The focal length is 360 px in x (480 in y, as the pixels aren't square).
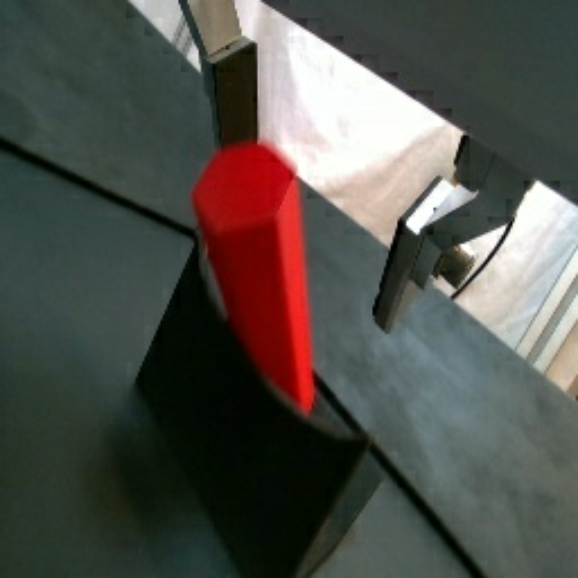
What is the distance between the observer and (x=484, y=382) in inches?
15.37

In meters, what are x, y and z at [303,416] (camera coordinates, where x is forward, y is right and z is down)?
(0.150, 0.009, 0.040)

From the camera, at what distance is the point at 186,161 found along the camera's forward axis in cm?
51.8

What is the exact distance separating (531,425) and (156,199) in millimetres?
480

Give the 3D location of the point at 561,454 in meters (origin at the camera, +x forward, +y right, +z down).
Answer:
(0.348, 0.277, 0.122)

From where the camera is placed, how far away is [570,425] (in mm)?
365

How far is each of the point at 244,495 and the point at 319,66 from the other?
0.685m

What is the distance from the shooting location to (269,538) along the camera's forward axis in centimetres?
15.1

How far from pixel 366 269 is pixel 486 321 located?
0.657 feet

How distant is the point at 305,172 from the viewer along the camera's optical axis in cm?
67.8

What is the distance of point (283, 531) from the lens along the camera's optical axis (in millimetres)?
149

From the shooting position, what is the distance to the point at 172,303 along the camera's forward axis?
19.8 centimetres

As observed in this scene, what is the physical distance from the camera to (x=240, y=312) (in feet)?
0.507

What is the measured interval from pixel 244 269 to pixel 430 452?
0.964 feet

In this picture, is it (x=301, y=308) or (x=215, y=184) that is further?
(x=301, y=308)

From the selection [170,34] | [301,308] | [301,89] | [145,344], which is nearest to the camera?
[301,308]

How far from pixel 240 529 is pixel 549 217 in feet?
1.794

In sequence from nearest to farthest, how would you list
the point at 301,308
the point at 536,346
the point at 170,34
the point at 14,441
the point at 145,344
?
the point at 14,441
the point at 301,308
the point at 145,344
the point at 536,346
the point at 170,34

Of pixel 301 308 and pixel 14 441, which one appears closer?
pixel 14 441

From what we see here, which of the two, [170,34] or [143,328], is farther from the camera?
[170,34]

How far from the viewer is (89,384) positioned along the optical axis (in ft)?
0.592

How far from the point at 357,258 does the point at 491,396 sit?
204 mm

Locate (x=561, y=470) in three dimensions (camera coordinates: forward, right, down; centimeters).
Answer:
(34.0, 27.1, 13.1)
